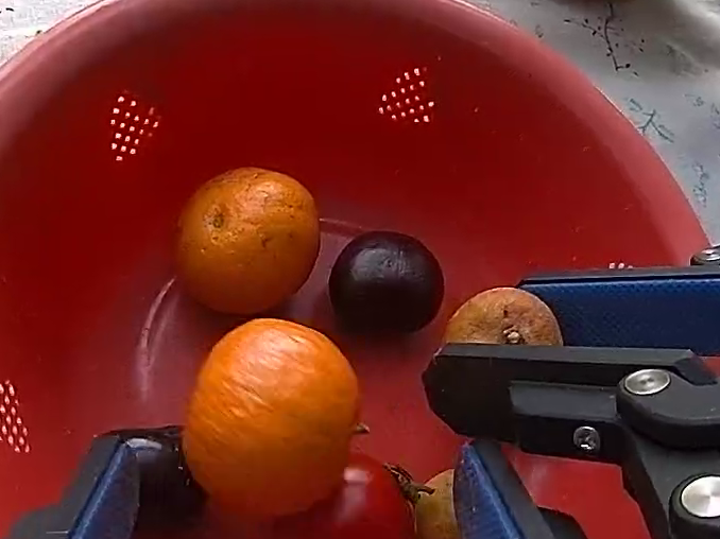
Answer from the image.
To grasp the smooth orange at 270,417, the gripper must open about 3 centimetres.
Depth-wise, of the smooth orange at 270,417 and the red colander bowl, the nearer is the smooth orange.
